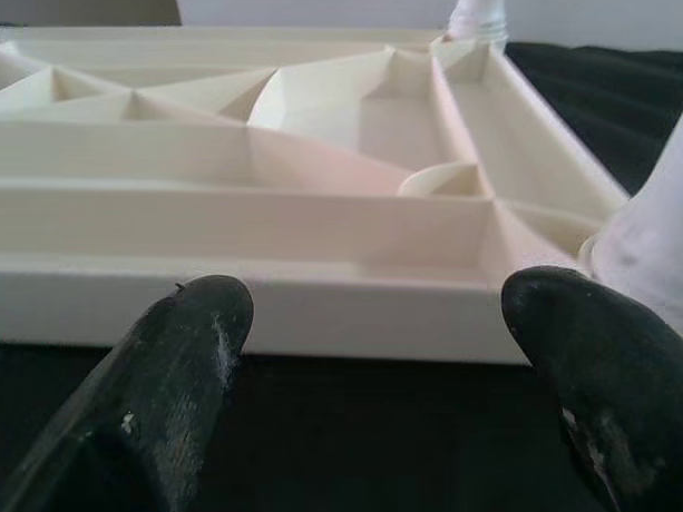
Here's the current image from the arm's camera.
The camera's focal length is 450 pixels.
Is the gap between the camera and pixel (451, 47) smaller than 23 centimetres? no
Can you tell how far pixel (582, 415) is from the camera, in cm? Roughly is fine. 7 centimetres from the camera.
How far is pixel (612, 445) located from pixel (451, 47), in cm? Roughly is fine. About 30 centimetres.
